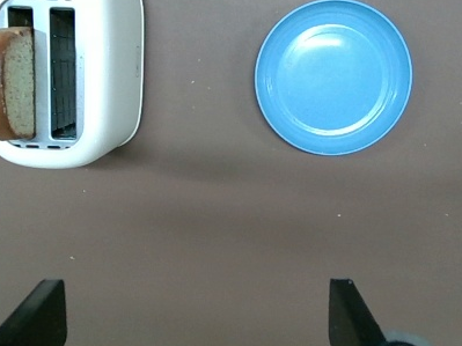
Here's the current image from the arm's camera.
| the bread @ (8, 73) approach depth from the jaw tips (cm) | 23.3 |
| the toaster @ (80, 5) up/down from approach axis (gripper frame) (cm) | 14.8 up |
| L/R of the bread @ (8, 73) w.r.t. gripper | left |
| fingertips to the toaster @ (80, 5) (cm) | 34.1 |
